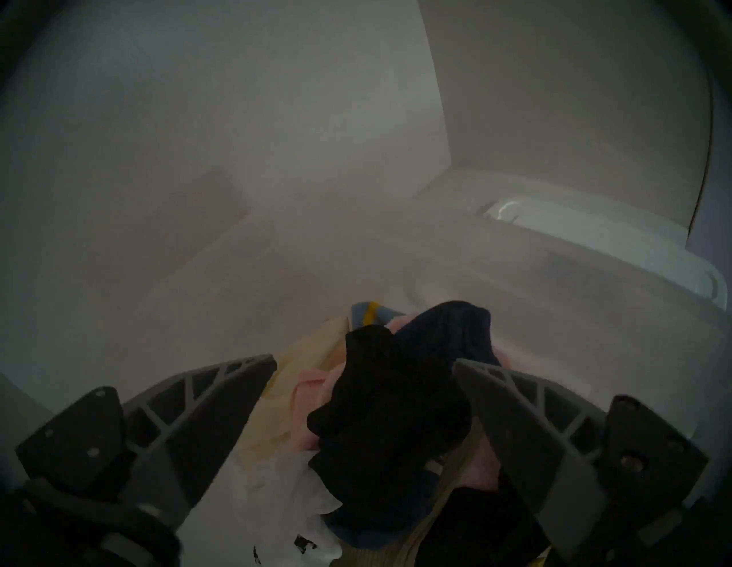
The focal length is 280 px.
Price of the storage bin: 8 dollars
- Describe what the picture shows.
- A dark two-fingered gripper reaches toward a pile of black, navy, pink, white and yellowish cloth items that look like socks in a pale, translucent bin.
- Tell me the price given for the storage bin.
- The storage bin's price is 8 dollars.
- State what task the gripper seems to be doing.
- It seems to be picking up small cloth items, likely socks, from a container.
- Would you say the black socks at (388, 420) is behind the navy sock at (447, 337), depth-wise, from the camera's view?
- no
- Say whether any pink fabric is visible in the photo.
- Yes, there is some.
